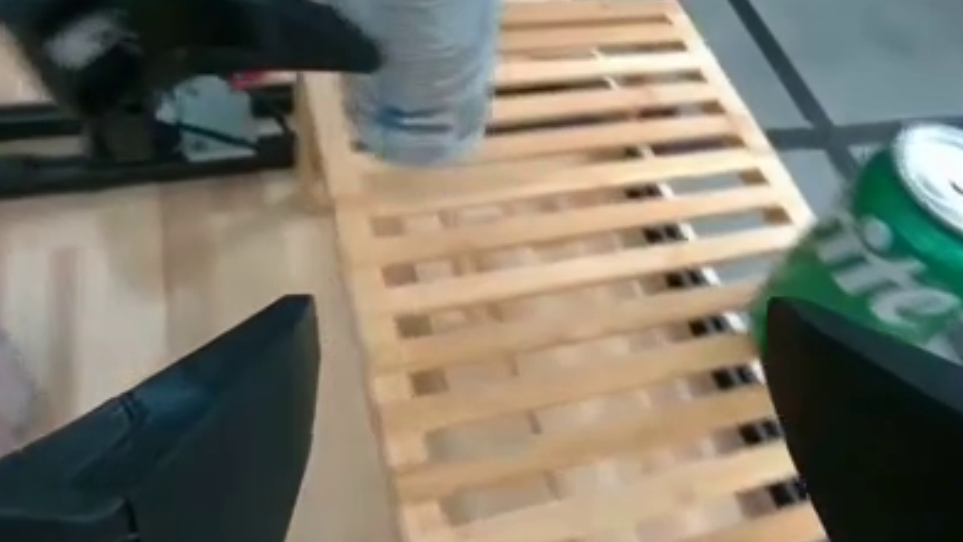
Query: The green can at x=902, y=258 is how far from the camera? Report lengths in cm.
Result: 28.5 centimetres
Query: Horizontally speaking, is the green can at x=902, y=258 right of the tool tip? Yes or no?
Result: Yes
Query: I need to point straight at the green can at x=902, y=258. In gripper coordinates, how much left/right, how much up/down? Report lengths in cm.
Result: 13.8 centimetres right, then 6.4 centimetres down
